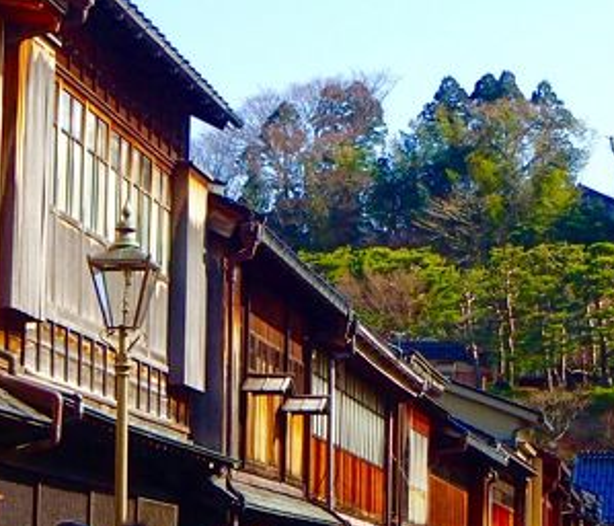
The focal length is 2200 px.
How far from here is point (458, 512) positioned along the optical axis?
54.5 m

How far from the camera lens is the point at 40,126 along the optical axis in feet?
61.9

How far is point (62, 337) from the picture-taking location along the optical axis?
20.4 metres

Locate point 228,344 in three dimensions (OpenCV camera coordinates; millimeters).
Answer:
(-946, 984, 26634)

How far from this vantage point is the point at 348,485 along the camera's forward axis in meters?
36.8

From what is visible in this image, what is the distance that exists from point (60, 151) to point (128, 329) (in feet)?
14.0

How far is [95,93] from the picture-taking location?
21198 millimetres

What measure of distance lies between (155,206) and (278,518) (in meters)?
6.80

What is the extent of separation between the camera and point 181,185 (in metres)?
24.3

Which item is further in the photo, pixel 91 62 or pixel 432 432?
pixel 432 432

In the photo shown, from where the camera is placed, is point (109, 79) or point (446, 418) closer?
point (109, 79)

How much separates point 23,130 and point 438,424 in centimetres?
3087

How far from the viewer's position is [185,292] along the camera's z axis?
78.9ft

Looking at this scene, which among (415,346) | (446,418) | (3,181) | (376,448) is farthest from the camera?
(415,346)

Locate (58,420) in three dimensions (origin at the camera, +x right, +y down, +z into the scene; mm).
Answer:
(-1984, 1255, 17546)

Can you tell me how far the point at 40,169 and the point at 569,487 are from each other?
178 ft

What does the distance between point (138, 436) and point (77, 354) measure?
142cm

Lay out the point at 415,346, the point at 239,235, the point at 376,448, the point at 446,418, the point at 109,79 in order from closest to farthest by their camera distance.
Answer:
1. the point at 109,79
2. the point at 239,235
3. the point at 376,448
4. the point at 446,418
5. the point at 415,346

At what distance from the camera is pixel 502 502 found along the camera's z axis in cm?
6238

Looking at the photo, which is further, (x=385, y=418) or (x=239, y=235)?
(x=385, y=418)

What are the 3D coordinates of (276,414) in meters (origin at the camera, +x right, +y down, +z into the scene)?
(-0.43, 2.10, 30.49)

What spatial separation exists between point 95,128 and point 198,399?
5241 mm

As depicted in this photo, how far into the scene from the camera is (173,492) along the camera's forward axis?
24.6 metres
